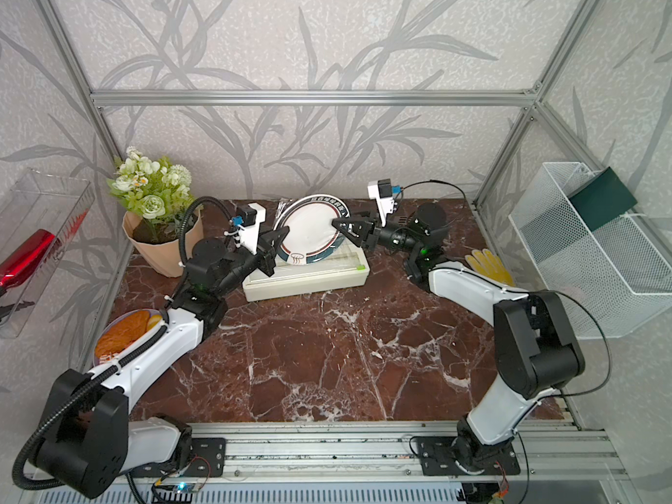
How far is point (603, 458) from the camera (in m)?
0.762
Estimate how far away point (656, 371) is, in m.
0.676
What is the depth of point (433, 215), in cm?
68.4
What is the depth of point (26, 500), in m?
0.705
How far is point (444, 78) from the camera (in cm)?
95.1
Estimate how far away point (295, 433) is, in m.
0.796
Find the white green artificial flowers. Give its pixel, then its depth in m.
(153, 189), 0.869 m
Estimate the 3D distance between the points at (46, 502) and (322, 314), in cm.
69.6
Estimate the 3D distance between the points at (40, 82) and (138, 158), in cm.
25.5
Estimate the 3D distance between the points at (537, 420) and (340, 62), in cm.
96.1
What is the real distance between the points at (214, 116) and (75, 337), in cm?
70.2
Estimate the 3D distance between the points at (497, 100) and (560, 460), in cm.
85.9
